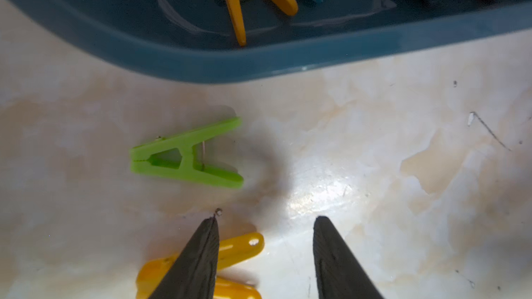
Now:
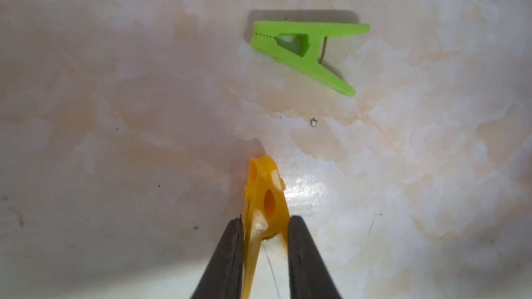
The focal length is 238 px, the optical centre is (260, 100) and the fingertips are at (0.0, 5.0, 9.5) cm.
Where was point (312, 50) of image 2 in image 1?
[185, 160]
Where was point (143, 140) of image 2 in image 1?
[62, 271]
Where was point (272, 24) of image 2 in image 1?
[144, 148]
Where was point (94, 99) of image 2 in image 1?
[12, 250]
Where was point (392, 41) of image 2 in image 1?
[278, 115]
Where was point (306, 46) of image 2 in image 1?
[180, 157]
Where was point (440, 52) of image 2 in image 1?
[334, 108]
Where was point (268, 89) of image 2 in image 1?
[165, 197]
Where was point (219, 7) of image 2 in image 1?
[101, 143]
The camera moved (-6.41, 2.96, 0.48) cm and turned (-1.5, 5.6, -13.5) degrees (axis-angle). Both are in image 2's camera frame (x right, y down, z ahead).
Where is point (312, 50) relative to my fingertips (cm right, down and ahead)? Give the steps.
Match in image 1: (185, 160)
Lens distortion: small
Corrected for the turn = (185, 160) rotated by (1.5, -5.6, 13.5) degrees = (147, 133)
Disparity in x = 147 - 312 = -165 px
Pixels from centre = 147 - 260 = -113 px
Depth = (focal length × move right - pixels from centre × move ahead) / disparity = (238 × (-6.41) - (-113) × 0.48) / (-165) = (-1525.58 - (-54.24)) / (-165) = -1471.34 / (-165) = 8.9 cm
Right of the camera = (x - centre x) × depth / focal length = (312 - 260) × 8.9 / 238 = 1.9 cm
Down from the camera = (y - centre y) × depth / focal length = (50 - 100) × 8.9 / 238 = -1.9 cm
Offset = (right, down, depth) - fingertips = (1.9, -1.9, 8.9) - (0.0, 5.0, 9.5) = (1.9, -6.9, -0.6) cm
Would closing now pinch that exact spot? no
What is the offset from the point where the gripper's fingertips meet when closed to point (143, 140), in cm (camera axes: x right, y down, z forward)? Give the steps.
Match in image 1: (62, 271)
Lens distortion: small
Corrected for the turn = (62, 271) rotated by (1.5, -5.6, 13.5) degrees = (-15, 221)
Disparity in x = -15 - 143 = -158 px
Pixels from centre = -15 - 260 = -275 px
Depth = (focal length × move right - pixels from centre × move ahead) / disparity = (238 × (-6.41) - (-275) × 0.48) / (-158) = (-1525.58 - (-132)) / (-158) = -1393.58 / (-158) = 8.8 cm
Right of the camera = (x - centre x) × depth / focal length = (143 - 260) × 8.8 / 238 = -4.3 cm
Down from the camera = (y - centre y) × depth / focal length = (140 - 100) × 8.8 / 238 = 1.5 cm
Offset = (right, down, depth) - fingertips = (-4.3, 1.5, 8.8) - (0.0, 5.0, 9.5) = (-4.3, -3.5, -0.7) cm
Would closing now pinch that exact spot? no
